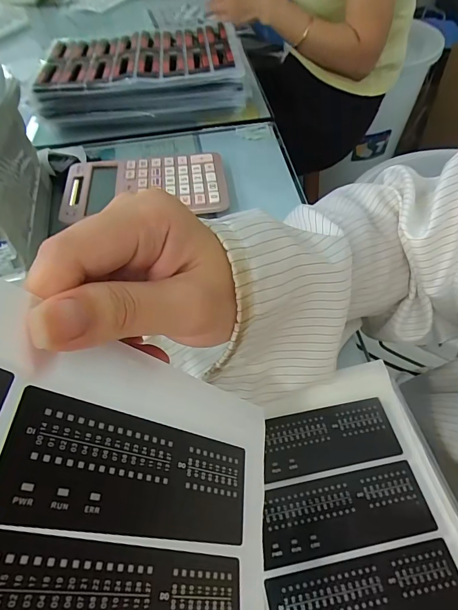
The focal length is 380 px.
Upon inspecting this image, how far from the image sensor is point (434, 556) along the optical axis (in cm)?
19.1

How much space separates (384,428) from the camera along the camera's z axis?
23.1 centimetres

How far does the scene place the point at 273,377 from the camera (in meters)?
0.220

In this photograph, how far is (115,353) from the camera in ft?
0.458

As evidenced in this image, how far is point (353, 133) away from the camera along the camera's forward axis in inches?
36.46

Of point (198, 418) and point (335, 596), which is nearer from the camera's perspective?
point (198, 418)

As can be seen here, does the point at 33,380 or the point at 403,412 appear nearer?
the point at 33,380

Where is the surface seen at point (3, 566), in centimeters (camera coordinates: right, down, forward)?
(-5.6, 6.5, 9.4)

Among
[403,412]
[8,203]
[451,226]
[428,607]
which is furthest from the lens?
[8,203]

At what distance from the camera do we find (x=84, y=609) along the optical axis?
0.102m

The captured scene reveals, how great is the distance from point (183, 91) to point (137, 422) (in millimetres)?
483

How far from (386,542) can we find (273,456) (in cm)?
6.9

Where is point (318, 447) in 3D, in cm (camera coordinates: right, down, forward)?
(5.3, 8.4, 22.6)

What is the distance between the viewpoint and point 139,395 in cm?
14.0

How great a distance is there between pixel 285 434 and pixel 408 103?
1.471 meters

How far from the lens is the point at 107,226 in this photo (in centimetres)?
13.3

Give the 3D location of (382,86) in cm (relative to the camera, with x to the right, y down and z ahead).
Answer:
(36.1, -51.3, 89.9)

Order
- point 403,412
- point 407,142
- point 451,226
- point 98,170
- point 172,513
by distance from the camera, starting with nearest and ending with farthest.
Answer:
point 172,513 → point 403,412 → point 451,226 → point 98,170 → point 407,142

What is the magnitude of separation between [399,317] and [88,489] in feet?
0.889

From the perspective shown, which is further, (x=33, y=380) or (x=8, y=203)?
(x=8, y=203)

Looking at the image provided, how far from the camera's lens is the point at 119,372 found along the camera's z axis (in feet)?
0.454

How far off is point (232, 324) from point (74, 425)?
2.93 inches
